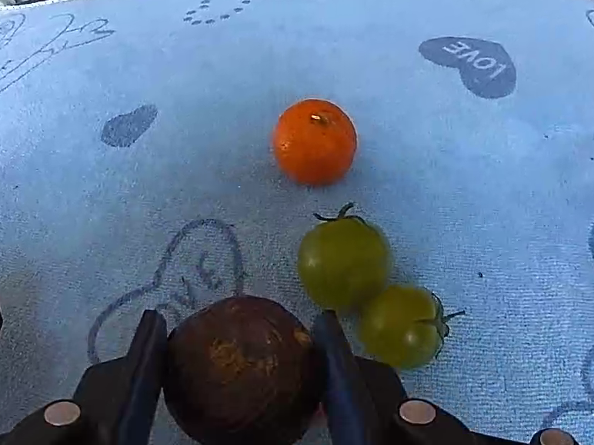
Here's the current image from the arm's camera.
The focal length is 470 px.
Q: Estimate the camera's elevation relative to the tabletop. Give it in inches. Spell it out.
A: six inches
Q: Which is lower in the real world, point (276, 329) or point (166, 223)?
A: point (166, 223)
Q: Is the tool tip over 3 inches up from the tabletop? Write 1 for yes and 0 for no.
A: 0
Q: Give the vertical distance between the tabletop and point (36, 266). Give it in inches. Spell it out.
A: zero inches
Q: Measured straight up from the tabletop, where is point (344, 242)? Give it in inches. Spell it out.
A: one inch
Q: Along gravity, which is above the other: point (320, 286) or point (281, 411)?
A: point (281, 411)
